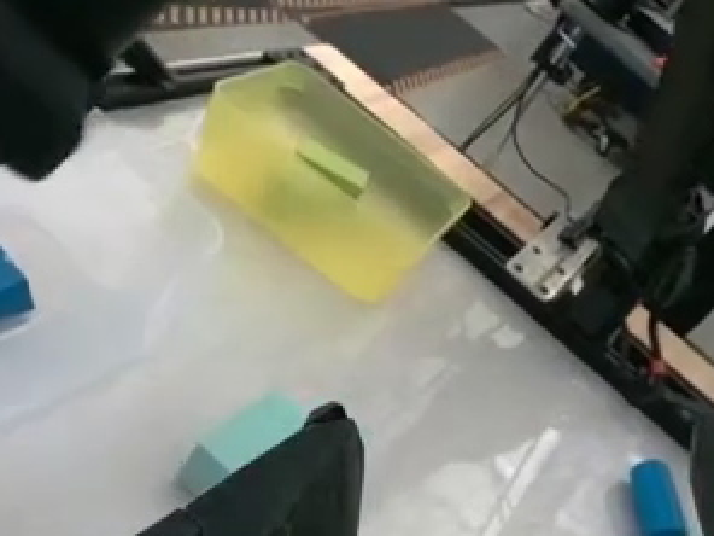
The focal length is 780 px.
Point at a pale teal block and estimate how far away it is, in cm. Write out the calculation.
Pixel: (273, 416)
Endpoints: (178, 481), (295, 403)
Size in pixels = sqrt((295 - 178)^2 + (481 - 403)^2) = 141 px
True size: about 6.9 cm
Distance = focal length * true size / size in pixels = 780 * 6.9 / 141 = 38.2 cm
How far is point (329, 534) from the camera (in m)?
0.088
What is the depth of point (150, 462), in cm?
37.9
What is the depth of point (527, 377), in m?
0.604
